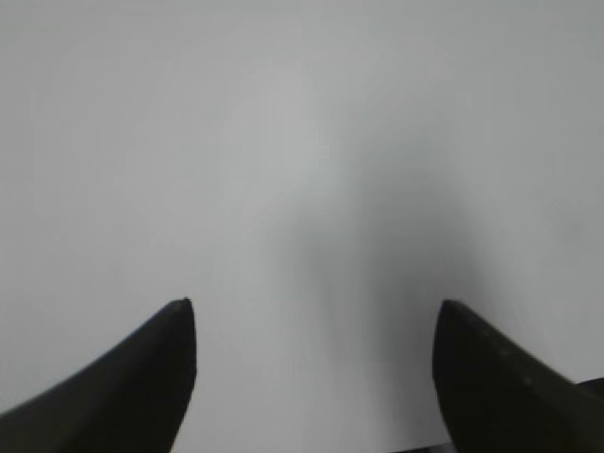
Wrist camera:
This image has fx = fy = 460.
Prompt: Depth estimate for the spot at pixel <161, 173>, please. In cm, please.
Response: The spot at pixel <161, 173> sits about 31.2 cm away.

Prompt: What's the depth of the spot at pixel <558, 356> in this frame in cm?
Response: About 30.5 cm.

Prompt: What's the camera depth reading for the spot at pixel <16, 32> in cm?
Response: The camera is 31.5 cm from the spot at pixel <16, 32>.

